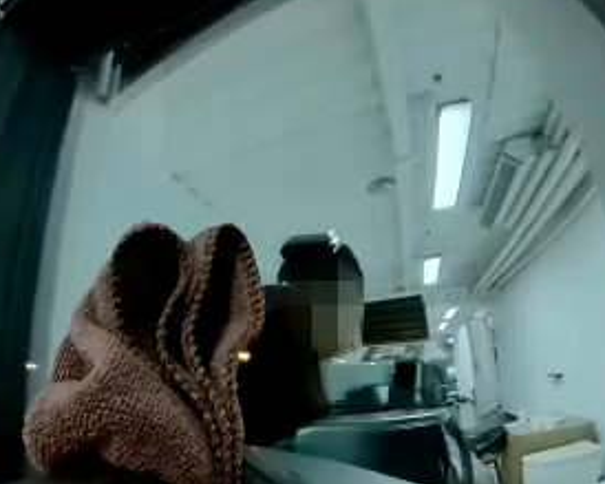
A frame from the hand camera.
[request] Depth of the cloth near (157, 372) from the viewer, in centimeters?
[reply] It's 8.0 cm away.
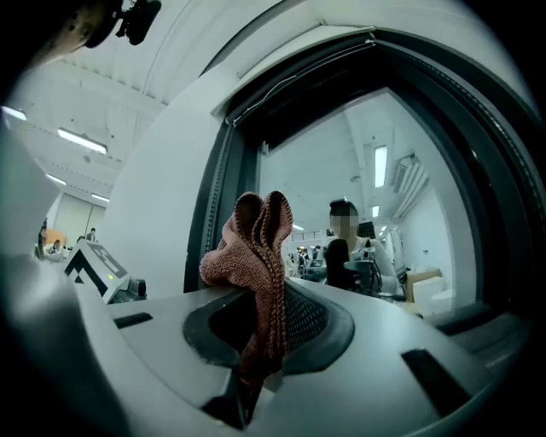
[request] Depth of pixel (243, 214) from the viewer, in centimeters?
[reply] It's 10.3 cm away.
